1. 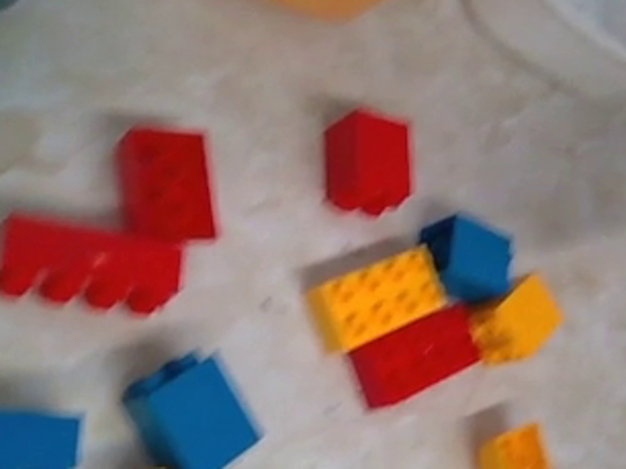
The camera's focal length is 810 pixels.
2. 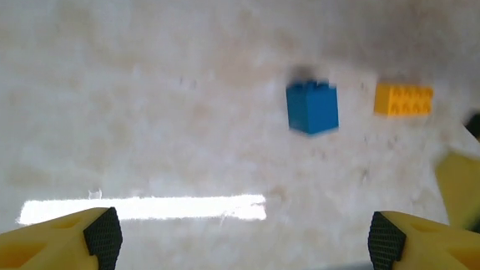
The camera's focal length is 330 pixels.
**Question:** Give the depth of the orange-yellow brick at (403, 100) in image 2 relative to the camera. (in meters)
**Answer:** 0.33 metres

